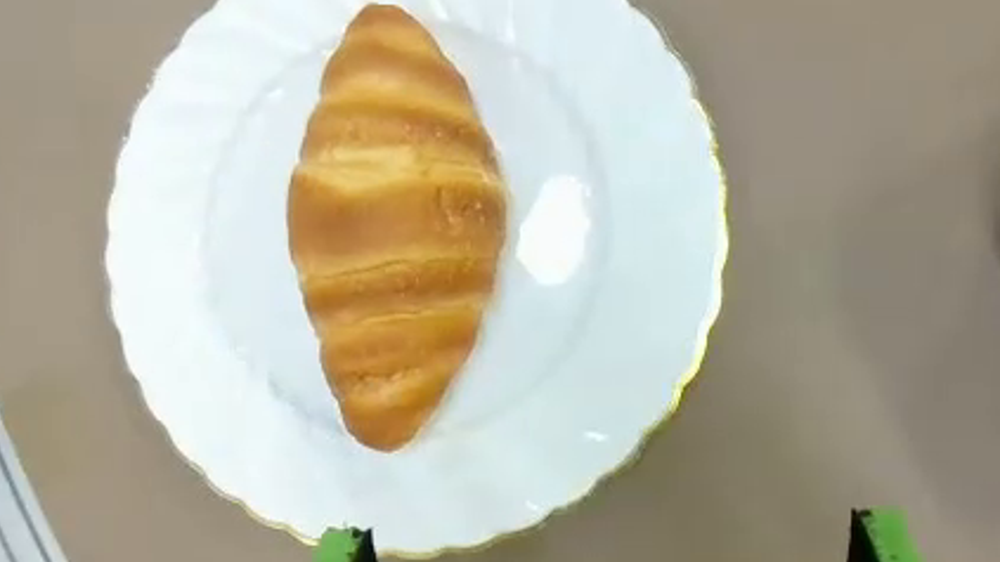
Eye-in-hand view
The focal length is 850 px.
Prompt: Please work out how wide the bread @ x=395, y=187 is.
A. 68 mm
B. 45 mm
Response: A.

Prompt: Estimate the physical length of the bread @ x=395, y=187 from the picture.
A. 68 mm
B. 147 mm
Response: B.

